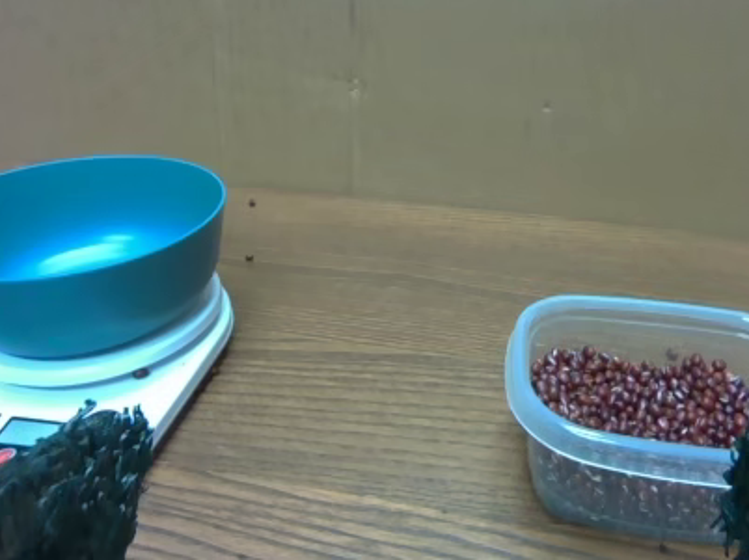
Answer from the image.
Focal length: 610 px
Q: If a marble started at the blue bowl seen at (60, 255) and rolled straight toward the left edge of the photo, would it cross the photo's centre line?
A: no
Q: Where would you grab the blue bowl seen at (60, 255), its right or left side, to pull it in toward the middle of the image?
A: right
